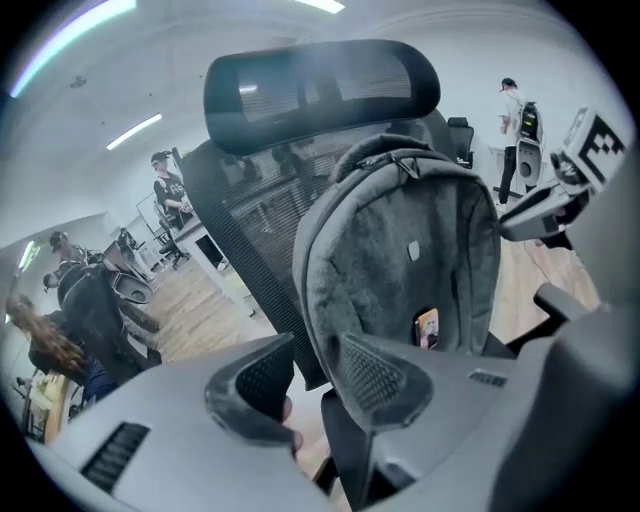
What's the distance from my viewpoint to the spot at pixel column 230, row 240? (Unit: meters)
0.202 meters.
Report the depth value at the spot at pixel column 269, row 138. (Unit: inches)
6.7 inches.
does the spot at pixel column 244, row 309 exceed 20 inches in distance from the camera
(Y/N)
Y.
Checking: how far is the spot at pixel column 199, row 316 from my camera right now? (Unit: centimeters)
127.0 centimeters.
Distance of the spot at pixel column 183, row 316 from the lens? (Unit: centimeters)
133.6 centimeters.
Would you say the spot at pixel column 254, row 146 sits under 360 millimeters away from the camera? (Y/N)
Y.
